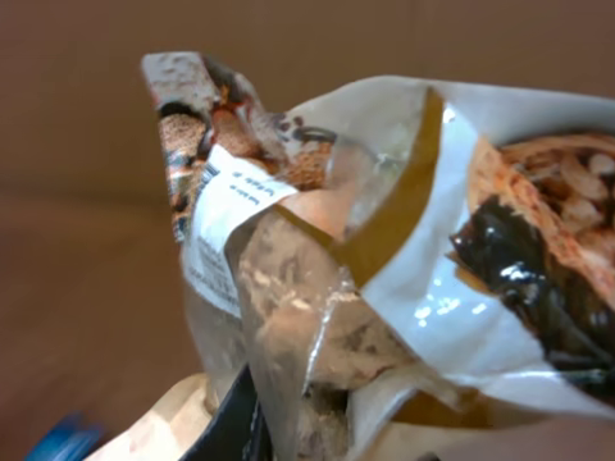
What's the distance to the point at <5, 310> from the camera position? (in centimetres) 53.7
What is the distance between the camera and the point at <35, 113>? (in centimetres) 56.6
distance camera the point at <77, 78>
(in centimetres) 49.6
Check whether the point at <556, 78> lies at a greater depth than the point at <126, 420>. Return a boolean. true
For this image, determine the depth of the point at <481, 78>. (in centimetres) 35.4
